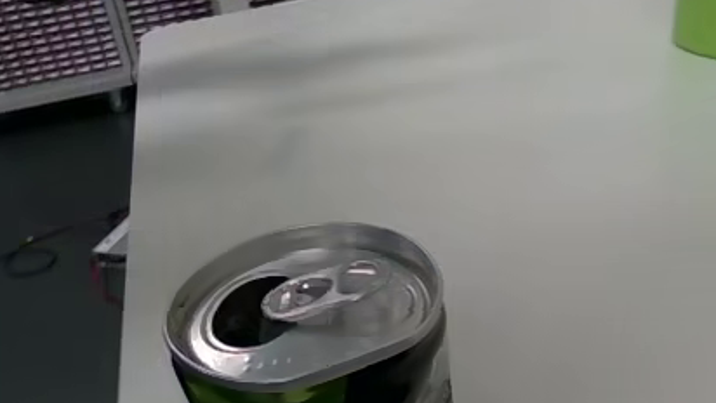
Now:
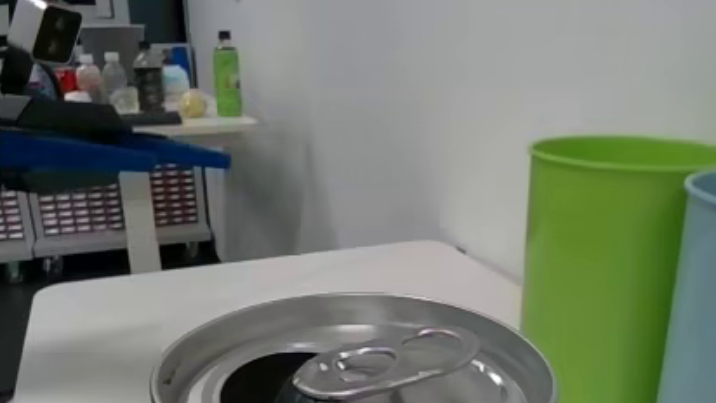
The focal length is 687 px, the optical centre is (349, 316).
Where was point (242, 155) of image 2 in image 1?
out of view
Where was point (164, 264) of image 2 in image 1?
hidden
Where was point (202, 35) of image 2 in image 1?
out of view
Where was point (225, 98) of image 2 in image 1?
out of view
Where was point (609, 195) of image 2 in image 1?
out of view
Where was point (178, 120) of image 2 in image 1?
out of view
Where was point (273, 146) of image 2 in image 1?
out of view
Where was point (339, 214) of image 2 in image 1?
out of view
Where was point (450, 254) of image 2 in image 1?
out of view
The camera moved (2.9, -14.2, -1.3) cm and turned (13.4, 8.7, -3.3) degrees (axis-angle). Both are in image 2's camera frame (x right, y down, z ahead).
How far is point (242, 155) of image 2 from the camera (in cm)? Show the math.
Match in image 1: out of view, so can't triangulate
Depth by eye ≈ 261.4 cm
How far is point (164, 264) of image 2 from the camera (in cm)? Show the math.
Match in image 1: hidden, so can't triangulate
Depth by eye ≈ 357.1 cm
